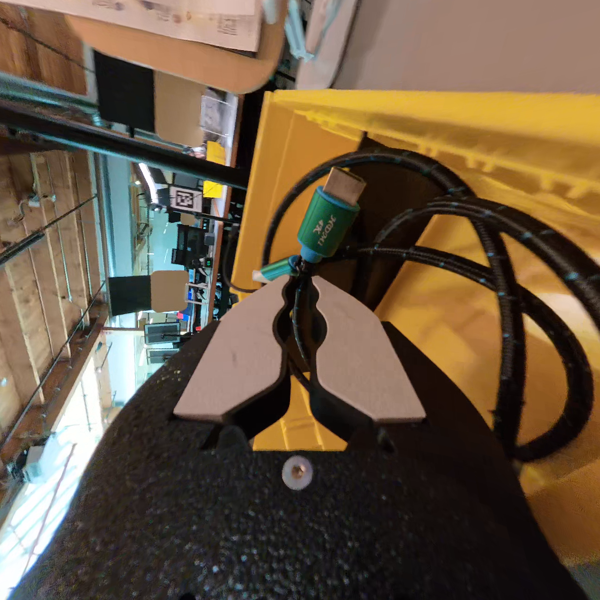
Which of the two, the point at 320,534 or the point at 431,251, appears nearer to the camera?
the point at 320,534

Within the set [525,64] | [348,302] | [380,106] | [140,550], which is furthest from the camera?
[525,64]

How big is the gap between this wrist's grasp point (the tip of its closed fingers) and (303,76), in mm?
445

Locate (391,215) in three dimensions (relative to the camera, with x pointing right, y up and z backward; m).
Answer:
(0.059, 0.054, -0.162)

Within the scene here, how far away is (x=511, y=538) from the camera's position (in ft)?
0.144

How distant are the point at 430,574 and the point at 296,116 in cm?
27.7

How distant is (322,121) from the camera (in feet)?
0.616

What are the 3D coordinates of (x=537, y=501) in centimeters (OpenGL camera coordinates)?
(7.4, -6.2, -7.8)

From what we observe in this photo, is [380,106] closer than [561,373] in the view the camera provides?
Yes

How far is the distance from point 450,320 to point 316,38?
0.445 metres

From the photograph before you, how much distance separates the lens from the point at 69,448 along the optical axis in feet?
15.720

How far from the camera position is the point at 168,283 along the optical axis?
1.735m

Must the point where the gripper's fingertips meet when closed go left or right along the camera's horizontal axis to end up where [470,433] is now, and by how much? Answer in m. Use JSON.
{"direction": "right", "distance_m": 0.041}

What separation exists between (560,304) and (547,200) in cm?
5.9

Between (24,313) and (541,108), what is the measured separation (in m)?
6.572

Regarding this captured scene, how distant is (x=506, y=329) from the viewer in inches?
3.11

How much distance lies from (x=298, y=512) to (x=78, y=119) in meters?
6.941

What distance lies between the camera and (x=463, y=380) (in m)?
0.147

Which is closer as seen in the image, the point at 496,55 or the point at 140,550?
the point at 140,550

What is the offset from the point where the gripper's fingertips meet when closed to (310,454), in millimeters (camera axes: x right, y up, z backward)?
(3, -43, 91)

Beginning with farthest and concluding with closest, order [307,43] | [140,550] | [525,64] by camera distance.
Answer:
[307,43] → [525,64] → [140,550]

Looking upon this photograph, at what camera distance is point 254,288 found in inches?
12.81

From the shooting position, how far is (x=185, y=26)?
25.3 cm

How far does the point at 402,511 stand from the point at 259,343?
56 millimetres

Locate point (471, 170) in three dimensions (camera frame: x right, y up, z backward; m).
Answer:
(0.060, 0.045, -0.088)

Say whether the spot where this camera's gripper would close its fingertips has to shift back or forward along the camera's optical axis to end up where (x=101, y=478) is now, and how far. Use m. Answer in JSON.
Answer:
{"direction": "back", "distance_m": 0.092}

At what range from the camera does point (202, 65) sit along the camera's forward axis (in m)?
0.265
